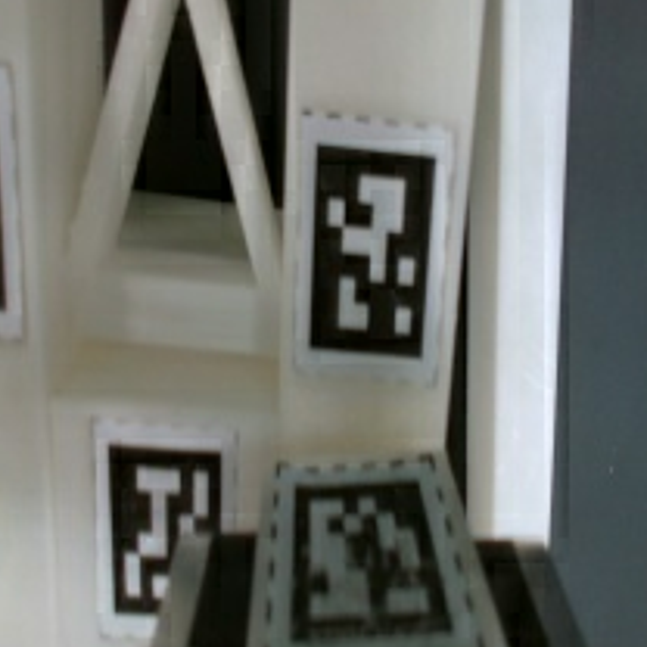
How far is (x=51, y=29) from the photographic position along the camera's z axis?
0.086 meters

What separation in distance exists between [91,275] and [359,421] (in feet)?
0.170

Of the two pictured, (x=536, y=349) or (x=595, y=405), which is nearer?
(x=536, y=349)

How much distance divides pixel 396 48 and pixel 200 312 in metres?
0.045

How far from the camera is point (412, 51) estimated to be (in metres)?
0.081

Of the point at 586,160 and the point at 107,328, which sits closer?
the point at 107,328

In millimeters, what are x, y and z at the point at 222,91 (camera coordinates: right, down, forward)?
(-18, -24, 89)

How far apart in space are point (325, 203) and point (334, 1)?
0.019 metres

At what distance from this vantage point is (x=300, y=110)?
82mm

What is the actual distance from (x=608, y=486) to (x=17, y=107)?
217 millimetres

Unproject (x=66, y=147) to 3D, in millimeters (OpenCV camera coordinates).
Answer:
(-48, -18, 92)

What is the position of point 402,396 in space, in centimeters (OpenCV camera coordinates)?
(1.5, 0.8, 9.1)

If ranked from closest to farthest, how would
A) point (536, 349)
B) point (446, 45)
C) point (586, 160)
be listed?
point (446, 45) → point (536, 349) → point (586, 160)

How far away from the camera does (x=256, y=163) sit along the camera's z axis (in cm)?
9.2

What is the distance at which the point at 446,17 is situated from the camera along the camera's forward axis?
80 millimetres

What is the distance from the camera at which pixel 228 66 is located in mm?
88

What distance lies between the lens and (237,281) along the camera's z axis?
95 mm

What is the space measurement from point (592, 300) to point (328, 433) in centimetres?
14.4

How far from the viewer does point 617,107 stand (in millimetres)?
177

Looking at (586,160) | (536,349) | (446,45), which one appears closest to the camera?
(446,45)

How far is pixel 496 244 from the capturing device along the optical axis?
6.20 inches

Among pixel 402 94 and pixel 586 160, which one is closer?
pixel 402 94

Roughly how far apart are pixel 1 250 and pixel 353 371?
6.1cm
